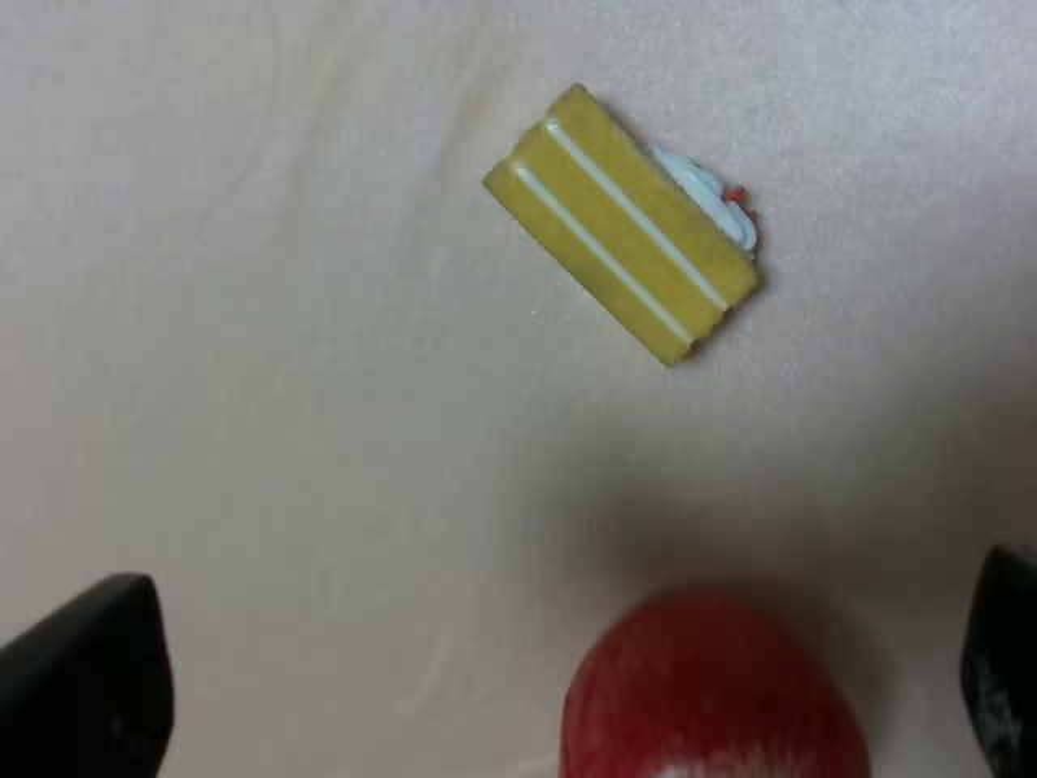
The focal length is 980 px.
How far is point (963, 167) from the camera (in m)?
0.25
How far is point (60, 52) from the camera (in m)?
0.25
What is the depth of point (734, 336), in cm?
26.3
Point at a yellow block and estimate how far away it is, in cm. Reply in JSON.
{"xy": [577, 185], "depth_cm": 23.2}
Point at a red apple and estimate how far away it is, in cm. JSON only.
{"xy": [697, 689], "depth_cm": 22.1}
